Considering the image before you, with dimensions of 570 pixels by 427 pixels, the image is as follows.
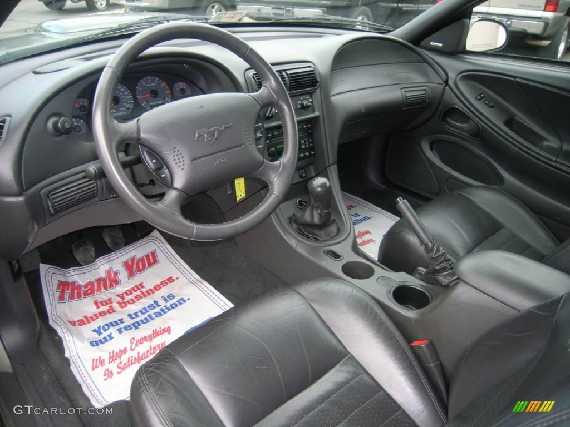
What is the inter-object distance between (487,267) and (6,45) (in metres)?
1.38

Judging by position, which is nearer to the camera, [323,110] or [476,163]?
[323,110]

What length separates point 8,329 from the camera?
1.51 meters

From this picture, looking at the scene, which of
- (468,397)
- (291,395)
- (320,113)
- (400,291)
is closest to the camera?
(468,397)

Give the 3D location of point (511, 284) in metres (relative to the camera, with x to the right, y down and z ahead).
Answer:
(0.48, 0.15, 1.00)

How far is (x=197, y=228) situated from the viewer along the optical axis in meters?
1.08

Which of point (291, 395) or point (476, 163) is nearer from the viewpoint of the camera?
point (291, 395)

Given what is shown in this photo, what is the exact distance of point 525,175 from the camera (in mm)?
2086

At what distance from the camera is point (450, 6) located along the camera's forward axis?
2.10 metres

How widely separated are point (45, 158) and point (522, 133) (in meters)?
1.95

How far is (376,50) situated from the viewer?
2193 millimetres

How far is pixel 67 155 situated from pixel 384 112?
4.75 ft

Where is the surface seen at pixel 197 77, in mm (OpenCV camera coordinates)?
(-289, -448, 1545)

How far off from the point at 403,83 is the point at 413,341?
1390 mm

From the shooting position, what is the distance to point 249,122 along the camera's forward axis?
4.06ft

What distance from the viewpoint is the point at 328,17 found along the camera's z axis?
2.23m

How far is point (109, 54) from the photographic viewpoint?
139 centimetres

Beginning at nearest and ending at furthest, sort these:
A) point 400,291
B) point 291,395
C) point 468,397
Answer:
point 468,397 < point 291,395 < point 400,291

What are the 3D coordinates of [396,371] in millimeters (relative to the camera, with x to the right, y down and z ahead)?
(244, 346, 1023)

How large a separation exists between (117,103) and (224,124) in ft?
1.43

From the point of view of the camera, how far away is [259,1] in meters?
2.15

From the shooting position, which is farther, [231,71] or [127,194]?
[231,71]

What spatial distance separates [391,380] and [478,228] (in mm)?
850
